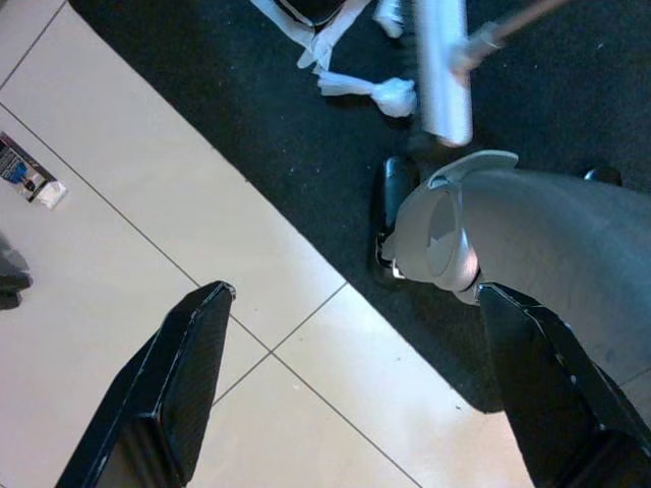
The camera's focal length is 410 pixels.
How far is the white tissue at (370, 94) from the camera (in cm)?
58.4
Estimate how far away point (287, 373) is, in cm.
70.4
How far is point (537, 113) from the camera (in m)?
0.60
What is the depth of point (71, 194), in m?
0.64
